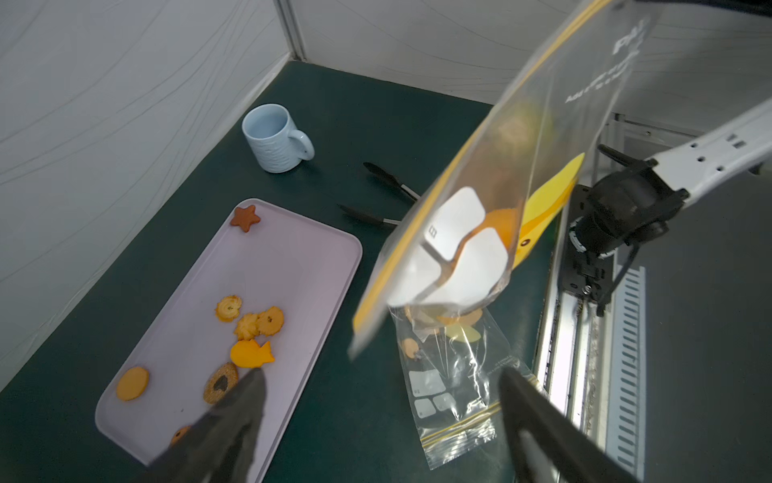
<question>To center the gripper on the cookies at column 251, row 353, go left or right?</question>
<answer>left</answer>
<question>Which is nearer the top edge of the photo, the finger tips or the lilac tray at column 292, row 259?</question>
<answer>the lilac tray at column 292, row 259</answer>
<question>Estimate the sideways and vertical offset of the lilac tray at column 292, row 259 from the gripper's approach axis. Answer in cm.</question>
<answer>left: 15.4 cm, down: 16.1 cm</answer>
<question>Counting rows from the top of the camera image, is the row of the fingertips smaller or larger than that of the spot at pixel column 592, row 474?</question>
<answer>smaller</answer>
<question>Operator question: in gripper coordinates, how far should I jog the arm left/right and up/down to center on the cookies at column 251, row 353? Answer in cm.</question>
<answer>left: 19.0 cm, down: 23.7 cm</answer>
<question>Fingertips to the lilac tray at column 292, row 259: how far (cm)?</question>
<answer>approx. 40.5 cm</answer>
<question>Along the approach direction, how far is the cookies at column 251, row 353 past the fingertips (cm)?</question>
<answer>approx. 21.6 cm</answer>
